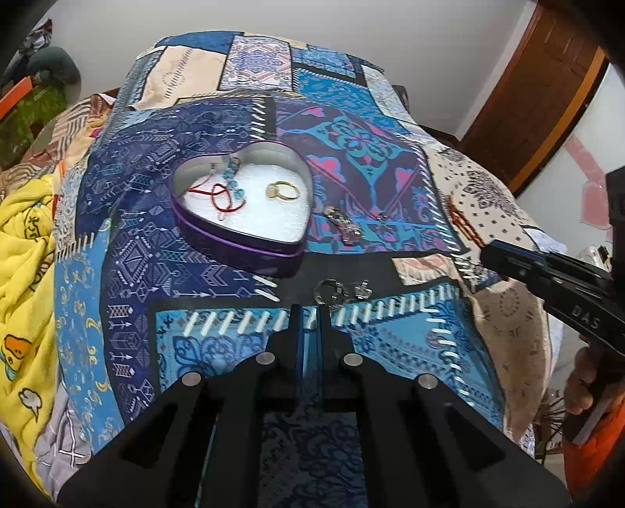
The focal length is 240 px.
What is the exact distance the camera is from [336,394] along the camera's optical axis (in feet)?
0.215

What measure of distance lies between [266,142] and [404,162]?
16.5cm

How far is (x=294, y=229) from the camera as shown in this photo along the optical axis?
13.6 centimetres

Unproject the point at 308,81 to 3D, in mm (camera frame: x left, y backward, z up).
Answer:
(13, -483, 419)

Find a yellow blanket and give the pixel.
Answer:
(24, 250)

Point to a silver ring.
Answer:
(331, 291)

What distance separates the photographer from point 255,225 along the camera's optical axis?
0.137 meters

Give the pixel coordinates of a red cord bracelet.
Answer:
(221, 195)

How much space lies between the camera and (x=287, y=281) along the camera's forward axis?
151 mm

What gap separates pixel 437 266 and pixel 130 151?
12.19 inches

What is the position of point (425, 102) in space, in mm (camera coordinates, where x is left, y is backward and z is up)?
(-867, -1459, 1159)

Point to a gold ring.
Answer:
[283, 192]

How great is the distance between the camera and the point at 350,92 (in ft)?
1.708

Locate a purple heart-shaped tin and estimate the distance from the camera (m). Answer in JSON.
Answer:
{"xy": [238, 244], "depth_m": 0.126}

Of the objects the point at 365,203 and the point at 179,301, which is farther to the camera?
the point at 365,203

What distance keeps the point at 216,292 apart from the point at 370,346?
98 millimetres

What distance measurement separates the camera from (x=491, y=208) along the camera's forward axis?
0.790ft

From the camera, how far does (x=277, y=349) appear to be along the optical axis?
0.271 feet

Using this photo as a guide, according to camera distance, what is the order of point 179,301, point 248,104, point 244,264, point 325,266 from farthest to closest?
point 248,104
point 325,266
point 244,264
point 179,301

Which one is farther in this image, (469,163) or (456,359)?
(469,163)

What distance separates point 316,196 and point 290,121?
0.318ft

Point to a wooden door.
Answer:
(535,90)

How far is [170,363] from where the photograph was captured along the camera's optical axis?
0.333 ft
